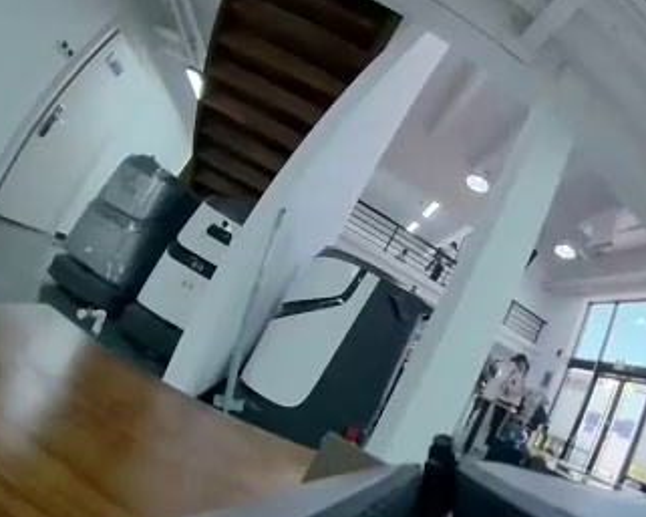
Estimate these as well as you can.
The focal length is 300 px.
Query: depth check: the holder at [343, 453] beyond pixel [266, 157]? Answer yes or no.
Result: no
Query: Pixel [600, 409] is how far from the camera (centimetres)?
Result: 391.3cm
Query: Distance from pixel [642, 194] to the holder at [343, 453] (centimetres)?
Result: 234.3cm
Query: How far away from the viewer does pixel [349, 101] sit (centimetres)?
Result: 139.9cm
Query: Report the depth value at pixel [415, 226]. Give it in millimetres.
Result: 6841mm
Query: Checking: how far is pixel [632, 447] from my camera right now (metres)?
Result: 2.886m
